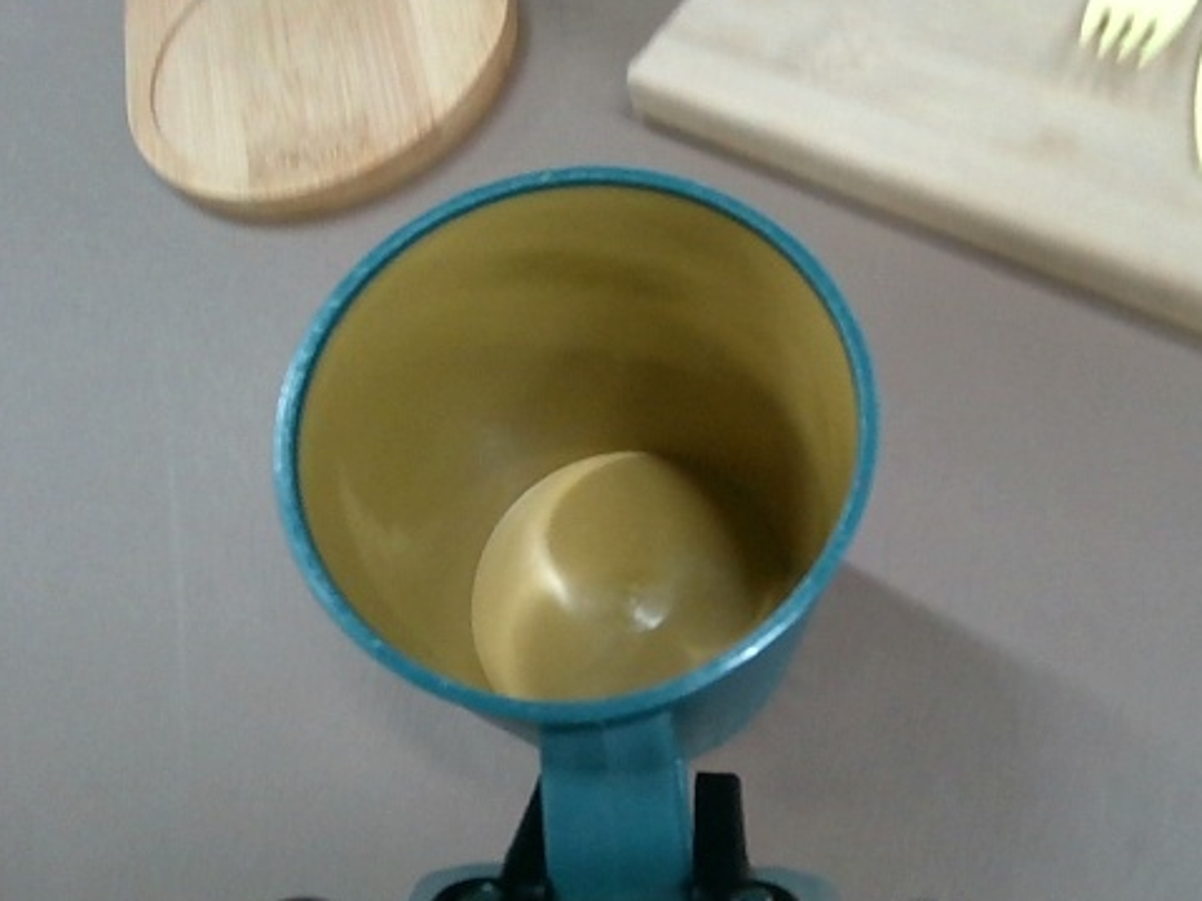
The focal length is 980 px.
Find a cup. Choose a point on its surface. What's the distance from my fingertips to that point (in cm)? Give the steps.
Where the fingertips would meet: at (637, 868), depth ≈ 16.4 cm
Cup: at (575, 412), depth ≈ 18.5 cm
Forward = object depth - fingertip depth = 18.5 - 16.4 = 2.1 cm
Right of the fingertips ≈ -1.3 cm
Down from the fingertips ≈ -7.9 cm
Distance = sqrt(forward^2 + right^2 + down^2) = sqrt(2.1^2 + (-1.3)^2 + (-7.9)^2) = 8.3 cm
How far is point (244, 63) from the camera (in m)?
0.328
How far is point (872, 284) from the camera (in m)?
0.258
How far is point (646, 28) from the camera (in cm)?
31.3
